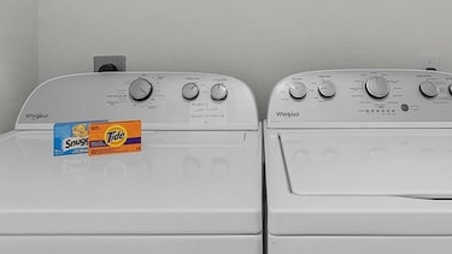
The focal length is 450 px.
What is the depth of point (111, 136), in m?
1.074
